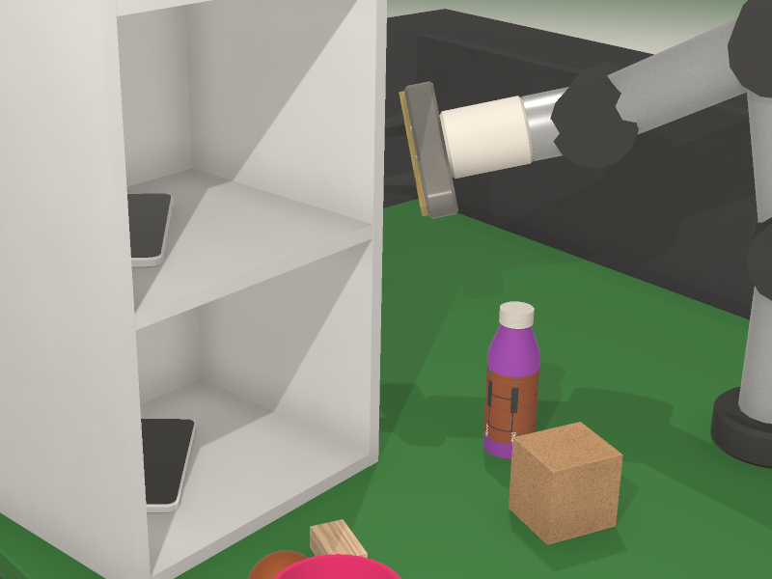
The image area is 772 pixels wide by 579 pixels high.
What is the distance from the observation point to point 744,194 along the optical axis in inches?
56.38

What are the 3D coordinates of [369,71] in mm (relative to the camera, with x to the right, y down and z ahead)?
(-13, -171, 1023)

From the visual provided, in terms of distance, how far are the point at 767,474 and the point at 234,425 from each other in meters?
0.479

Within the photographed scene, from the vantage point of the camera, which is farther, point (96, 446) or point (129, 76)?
point (129, 76)

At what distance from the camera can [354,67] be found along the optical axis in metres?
1.031

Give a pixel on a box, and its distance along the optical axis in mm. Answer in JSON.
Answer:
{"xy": [565, 482], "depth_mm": 1029}

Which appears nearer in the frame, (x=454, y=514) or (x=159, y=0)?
(x=159, y=0)

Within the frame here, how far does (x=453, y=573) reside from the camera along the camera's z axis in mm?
1008

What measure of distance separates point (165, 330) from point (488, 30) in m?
5.702

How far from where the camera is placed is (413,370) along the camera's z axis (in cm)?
133.5

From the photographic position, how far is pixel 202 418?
1.206 m

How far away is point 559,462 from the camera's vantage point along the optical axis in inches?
40.61

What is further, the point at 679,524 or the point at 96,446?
the point at 679,524

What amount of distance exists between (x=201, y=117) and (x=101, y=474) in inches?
14.28

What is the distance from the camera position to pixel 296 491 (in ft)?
3.580

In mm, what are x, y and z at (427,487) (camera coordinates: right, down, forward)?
(36, 171, 1124)

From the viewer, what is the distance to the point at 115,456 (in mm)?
936

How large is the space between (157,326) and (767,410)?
561 millimetres
